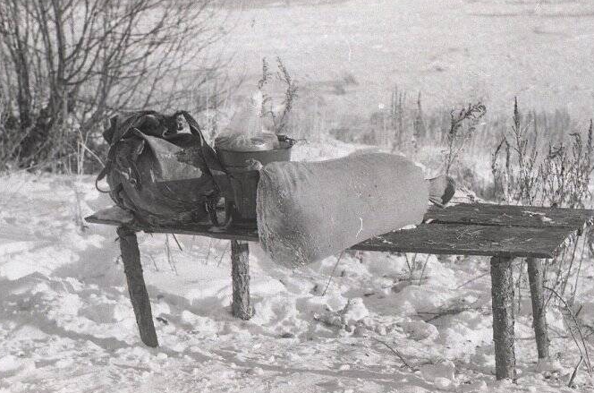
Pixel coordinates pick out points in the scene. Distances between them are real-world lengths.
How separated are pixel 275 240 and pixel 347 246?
26 centimetres

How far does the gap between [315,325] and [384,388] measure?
2.42ft

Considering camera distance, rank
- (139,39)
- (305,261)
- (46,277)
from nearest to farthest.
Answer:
(305,261)
(46,277)
(139,39)

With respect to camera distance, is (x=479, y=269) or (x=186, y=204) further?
(x=479, y=269)

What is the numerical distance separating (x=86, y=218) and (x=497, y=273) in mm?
1688

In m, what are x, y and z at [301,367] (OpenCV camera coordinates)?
(0.02, 0.68, 3.14)

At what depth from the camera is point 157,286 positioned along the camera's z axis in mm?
3917

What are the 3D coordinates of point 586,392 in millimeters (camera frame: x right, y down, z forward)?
(1060, 718, 2857)

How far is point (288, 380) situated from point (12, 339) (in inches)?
48.5

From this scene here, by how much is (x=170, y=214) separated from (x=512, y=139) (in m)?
5.61

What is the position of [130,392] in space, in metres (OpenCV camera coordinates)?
(-0.61, 0.71, 2.89)

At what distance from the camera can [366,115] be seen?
901 cm

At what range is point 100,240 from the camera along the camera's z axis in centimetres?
447

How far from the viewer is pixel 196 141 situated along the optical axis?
302 cm

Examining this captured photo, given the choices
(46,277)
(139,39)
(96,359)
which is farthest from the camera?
(139,39)

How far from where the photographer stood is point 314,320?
11.9 ft

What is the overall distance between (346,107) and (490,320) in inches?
229

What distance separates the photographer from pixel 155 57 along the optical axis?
6945 millimetres

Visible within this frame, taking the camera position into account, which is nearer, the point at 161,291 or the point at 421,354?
the point at 421,354

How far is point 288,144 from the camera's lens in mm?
3005

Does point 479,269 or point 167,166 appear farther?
point 479,269

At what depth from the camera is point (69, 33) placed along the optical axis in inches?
384

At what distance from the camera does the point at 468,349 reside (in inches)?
131
